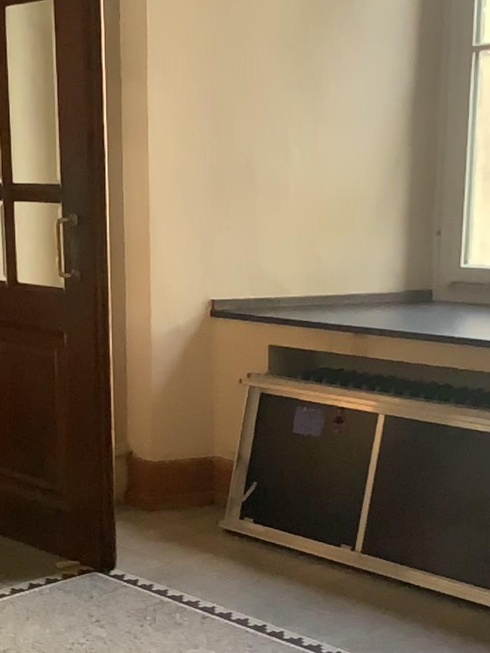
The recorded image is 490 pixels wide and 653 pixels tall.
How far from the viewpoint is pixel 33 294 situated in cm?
464

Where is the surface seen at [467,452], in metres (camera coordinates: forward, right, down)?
(4.34, 0.80, 0.46)

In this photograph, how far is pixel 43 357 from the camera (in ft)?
15.1

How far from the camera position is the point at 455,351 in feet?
15.2

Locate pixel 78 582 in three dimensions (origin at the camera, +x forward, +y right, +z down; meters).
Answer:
(4.34, -0.62, 0.94)

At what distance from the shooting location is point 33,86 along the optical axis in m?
4.62

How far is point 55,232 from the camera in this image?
451cm

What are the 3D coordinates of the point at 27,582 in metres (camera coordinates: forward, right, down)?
(4.33, -0.80, 0.94)

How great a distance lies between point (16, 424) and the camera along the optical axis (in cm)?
476

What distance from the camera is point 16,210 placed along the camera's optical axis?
15.5ft

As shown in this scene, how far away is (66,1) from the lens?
4.35 metres

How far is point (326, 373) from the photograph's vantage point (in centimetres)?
491
